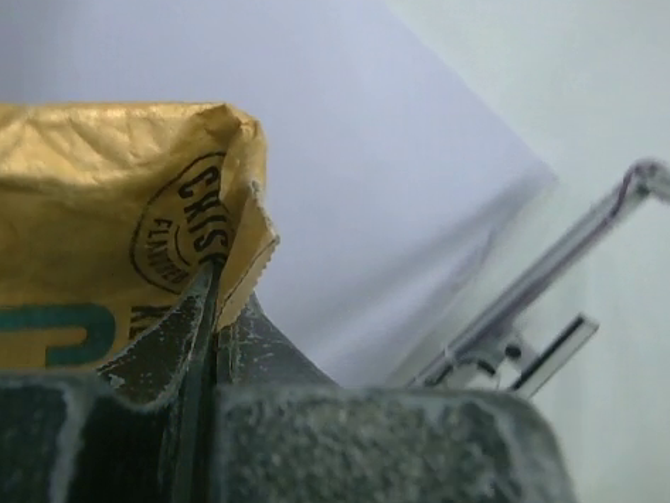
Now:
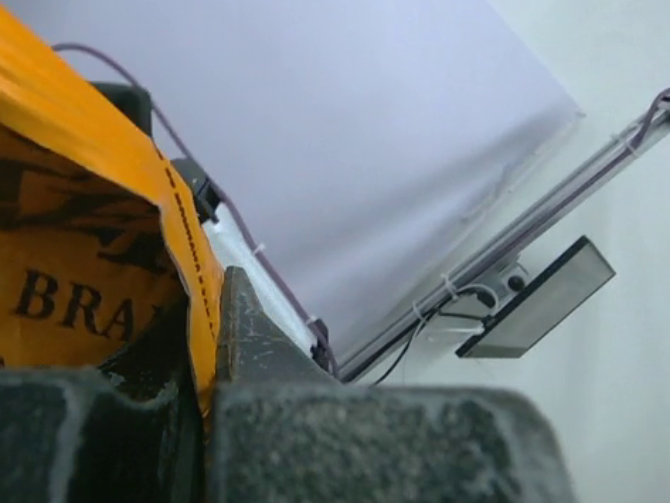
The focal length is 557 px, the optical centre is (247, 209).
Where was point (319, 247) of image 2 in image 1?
[317, 321]
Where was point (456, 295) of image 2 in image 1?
[456, 365]
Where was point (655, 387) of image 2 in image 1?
[646, 426]
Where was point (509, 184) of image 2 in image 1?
[493, 248]
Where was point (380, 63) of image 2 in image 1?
[362, 144]
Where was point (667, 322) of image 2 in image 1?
[652, 365]
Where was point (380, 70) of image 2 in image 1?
[363, 150]
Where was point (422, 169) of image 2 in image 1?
[411, 240]
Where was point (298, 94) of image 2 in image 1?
[285, 178]
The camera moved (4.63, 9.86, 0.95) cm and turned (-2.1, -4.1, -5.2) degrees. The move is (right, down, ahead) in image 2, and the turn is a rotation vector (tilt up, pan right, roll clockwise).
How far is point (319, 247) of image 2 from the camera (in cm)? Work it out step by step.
Match in image 1: (317, 321)
Lens distortion: small
With the camera's turn undone = (317, 321) rotated by (2.1, 4.1, 5.2) degrees = (348, 309)
Disparity in y = 309 - 247 = 62 px
Pixels from centre = 309 - 209 = 100 px
Depth = (focal length * move down - pixels from centre * move ahead) / disparity = (557 * 9.86 - 100 * 0.95) / 62 = (5492.02 - 95) / 62 = 5397.02 / 62 = 87.0 cm
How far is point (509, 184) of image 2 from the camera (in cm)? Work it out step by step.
Match in image 1: (493, 248)
Lens distortion: small
With the camera's turn undone = (493, 248) rotated by (2.1, 4.1, 5.2) degrees = (538, 253)
Disparity in y = 253 - 184 = 69 px
Pixels from centre = 253 - 209 = 44 px
Depth = (focal length * move down - pixels from centre * move ahead) / disparity = (557 * 9.86 - 44 * 0.95) / 69 = (5492.02 - 41.8) / 69 = 5450.22 / 69 = 79.0 cm
